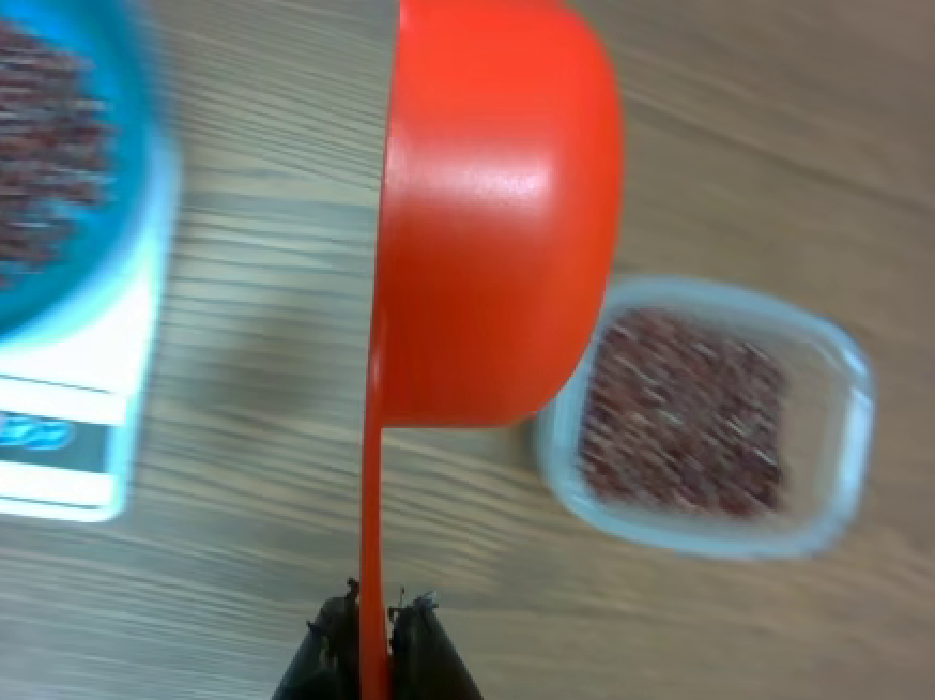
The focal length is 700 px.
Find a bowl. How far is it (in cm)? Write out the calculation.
Location: (831, 384)
Edges: (680, 551), (733, 286)
Size in pixels = √((733 − 680)² + (551 − 286)²) = 270 px
True size ≈ 12.2 cm
Distance = focal length × true size / size in pixels = 700 × 12.2 / 270 = 31.6 cm
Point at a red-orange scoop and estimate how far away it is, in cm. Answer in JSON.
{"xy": [501, 180], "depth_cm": 8.7}
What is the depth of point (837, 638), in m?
0.42
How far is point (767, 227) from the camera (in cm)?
40.0
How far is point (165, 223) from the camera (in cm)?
31.1
